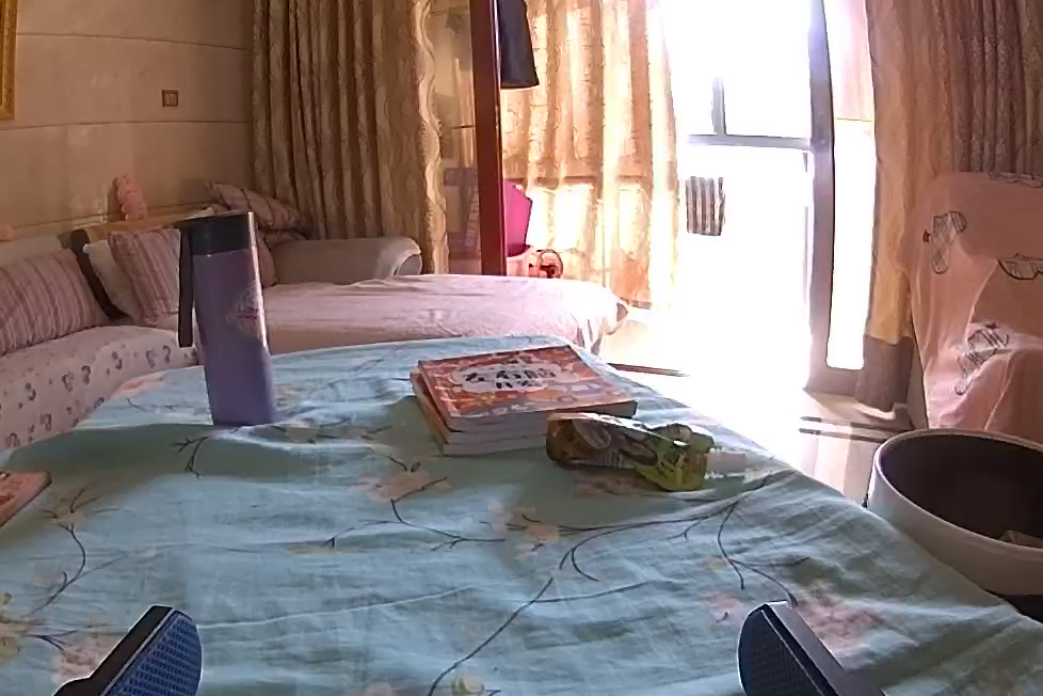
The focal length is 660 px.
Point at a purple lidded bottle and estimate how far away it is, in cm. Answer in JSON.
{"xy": [231, 329], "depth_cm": 52.8}
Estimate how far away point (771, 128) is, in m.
3.040
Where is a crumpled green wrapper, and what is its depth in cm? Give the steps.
Location: (629, 452)
Edge pixels: (546, 427), (710, 466)
Apparent size = sqrt((710 - 546)**2 + (466 - 427)**2) = 169 px
True size ~ 11.8 cm
Depth = focal length * true size / apparent size = 660 * 11.8 / 169 = 46.1 cm
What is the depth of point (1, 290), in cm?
167.8
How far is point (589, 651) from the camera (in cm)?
27.2
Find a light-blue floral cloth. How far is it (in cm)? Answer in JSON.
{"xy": [496, 574], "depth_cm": 33.6}
